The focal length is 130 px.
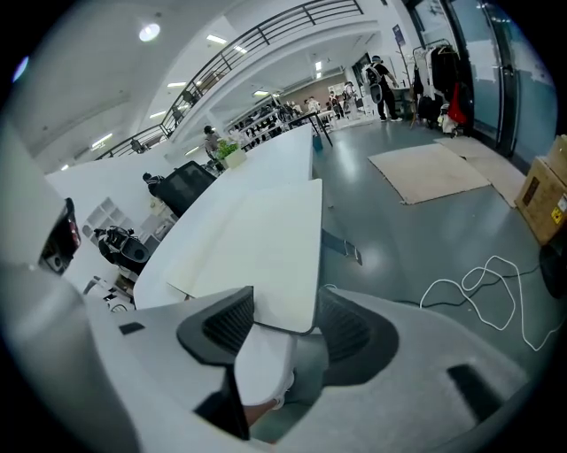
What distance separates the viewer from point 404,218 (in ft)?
2.612

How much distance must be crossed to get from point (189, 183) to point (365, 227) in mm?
1499

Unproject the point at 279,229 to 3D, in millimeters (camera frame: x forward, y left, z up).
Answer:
(170, 6, -9)

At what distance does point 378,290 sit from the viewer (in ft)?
2.017

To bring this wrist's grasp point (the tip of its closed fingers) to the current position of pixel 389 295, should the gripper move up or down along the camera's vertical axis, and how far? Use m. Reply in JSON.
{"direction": "down", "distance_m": 0.345}

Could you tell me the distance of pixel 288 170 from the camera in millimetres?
308

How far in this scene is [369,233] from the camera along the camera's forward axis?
0.878 metres

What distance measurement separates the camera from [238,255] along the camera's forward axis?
0.167m

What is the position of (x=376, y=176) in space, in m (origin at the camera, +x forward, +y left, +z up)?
(1.240, -1.007, 0.508)

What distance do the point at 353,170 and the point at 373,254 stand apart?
3.886 feet

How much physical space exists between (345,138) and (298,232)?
3.259 meters

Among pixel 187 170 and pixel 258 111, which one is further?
pixel 258 111

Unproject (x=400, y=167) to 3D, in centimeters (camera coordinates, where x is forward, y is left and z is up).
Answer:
(114.5, -130.1, 62.0)

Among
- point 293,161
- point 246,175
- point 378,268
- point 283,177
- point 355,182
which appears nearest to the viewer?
point 283,177

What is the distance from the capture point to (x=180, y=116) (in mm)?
3794

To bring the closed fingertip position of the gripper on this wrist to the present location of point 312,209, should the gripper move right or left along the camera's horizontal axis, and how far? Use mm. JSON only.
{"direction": "right", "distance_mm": 43}

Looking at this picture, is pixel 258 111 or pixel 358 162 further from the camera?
pixel 258 111

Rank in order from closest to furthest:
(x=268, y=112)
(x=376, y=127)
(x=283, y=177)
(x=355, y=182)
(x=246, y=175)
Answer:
(x=283, y=177) < (x=246, y=175) < (x=355, y=182) < (x=376, y=127) < (x=268, y=112)

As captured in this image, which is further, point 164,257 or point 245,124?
point 245,124

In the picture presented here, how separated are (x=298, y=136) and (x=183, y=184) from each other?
999 mm

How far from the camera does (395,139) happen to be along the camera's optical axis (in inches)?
63.58

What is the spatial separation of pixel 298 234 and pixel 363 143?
2.676 m

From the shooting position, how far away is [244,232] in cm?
19.7

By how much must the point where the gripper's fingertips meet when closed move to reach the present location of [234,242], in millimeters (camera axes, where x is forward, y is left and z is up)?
(82, 67, 23)

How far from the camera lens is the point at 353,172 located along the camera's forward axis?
1473mm

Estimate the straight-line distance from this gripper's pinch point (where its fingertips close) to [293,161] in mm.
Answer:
319

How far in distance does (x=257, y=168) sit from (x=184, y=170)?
1.003 meters
